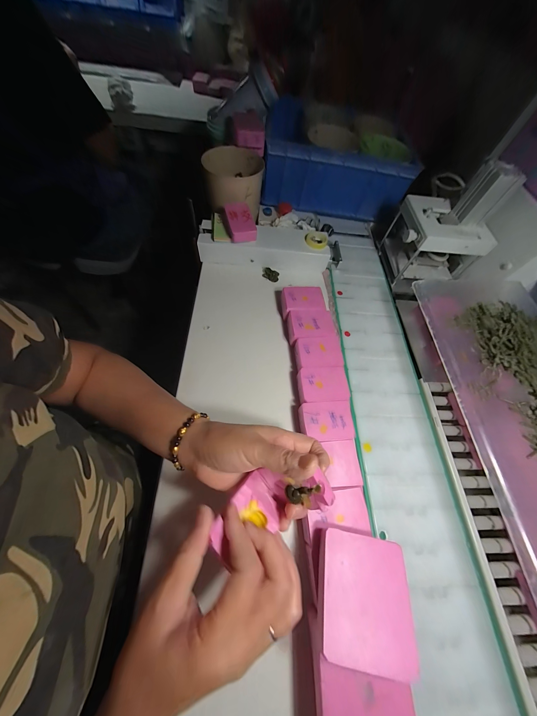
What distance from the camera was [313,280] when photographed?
489 mm

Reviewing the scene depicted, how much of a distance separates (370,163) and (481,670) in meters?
0.77

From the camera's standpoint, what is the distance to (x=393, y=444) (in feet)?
1.07

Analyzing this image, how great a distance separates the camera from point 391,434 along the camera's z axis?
0.33 meters

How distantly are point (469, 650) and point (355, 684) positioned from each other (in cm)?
14.6

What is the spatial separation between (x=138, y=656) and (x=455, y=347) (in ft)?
1.36

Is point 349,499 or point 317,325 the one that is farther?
point 317,325

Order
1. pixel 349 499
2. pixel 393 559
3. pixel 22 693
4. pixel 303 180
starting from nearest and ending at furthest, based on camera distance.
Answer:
pixel 22 693 → pixel 393 559 → pixel 349 499 → pixel 303 180

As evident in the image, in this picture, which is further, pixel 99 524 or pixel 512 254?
pixel 512 254

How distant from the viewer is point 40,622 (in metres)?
0.14

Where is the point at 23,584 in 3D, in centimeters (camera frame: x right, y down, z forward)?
(-15.1, 14.0, 14.3)

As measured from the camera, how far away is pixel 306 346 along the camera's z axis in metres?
0.36

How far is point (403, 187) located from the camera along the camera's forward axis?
0.51 meters

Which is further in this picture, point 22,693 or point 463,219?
point 463,219

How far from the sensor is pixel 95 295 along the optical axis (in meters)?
1.25

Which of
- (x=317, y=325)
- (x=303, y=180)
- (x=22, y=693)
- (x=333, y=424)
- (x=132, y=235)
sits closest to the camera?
(x=22, y=693)

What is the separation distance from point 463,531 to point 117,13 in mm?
1880

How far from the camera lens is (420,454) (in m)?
0.32

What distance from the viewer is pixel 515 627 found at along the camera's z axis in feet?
0.84

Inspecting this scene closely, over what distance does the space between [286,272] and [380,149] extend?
37.8cm

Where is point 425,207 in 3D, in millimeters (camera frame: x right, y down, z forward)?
(289, -277, 426)

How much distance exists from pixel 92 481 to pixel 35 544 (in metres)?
0.05

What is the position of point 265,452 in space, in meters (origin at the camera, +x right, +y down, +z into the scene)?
(-0.002, 0.080, 0.194)
